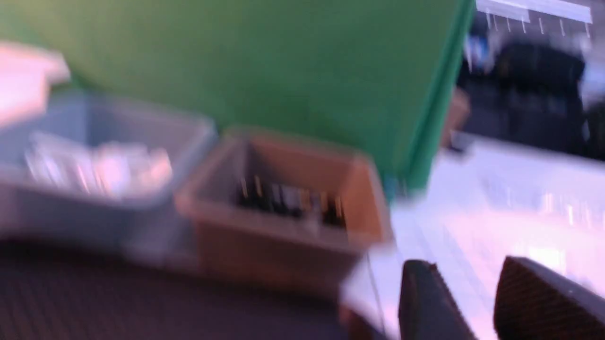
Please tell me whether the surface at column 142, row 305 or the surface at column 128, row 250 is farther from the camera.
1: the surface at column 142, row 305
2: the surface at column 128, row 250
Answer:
2
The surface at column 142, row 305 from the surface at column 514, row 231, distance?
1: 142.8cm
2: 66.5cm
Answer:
2
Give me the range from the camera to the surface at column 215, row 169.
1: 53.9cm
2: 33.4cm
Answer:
1
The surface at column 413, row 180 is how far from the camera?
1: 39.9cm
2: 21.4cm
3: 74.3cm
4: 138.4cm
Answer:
3
